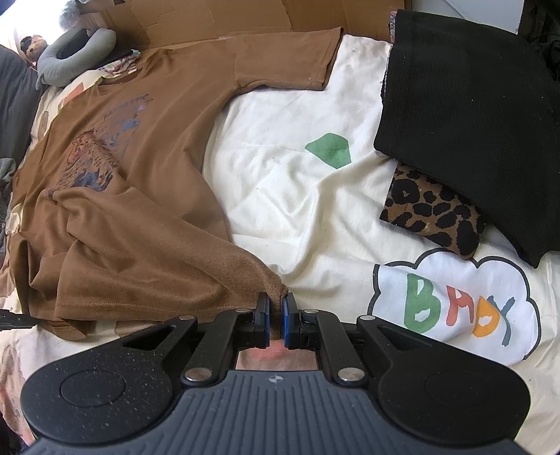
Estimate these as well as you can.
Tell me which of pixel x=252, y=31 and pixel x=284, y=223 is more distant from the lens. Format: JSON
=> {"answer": "pixel x=252, y=31"}
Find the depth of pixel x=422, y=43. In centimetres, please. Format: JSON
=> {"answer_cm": 17.4}
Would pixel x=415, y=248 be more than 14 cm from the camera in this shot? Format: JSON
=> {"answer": true}
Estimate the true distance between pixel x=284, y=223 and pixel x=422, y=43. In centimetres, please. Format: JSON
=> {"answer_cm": 23.3}
